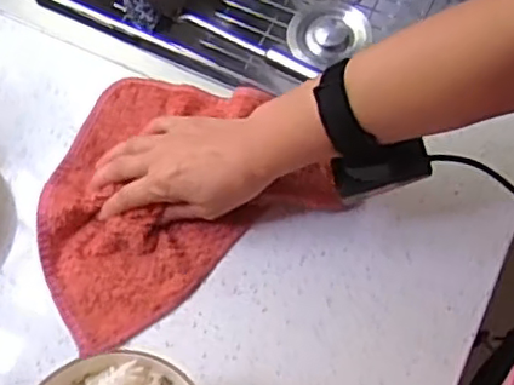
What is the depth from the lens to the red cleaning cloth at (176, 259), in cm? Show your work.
Edge pixels: (69, 334), (329, 170)
True span across the line of sight ≈ 24.9 cm
Span in pixels = √((329 − 69)² + (334 − 170)²) = 307 px
Focal length ≈ 750 px
Distance from the camera = focal length × true span ÷ span in pixels = 750 × 24.9 ÷ 307 = 60.8 cm
